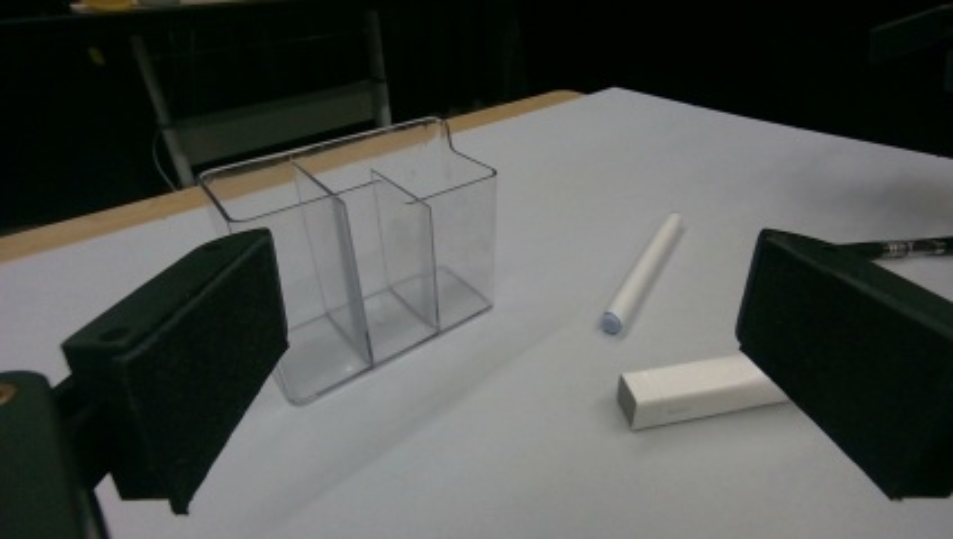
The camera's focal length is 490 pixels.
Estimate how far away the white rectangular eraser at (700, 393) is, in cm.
21.9
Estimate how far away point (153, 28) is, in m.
0.96
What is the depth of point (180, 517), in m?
0.19
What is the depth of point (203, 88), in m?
1.82
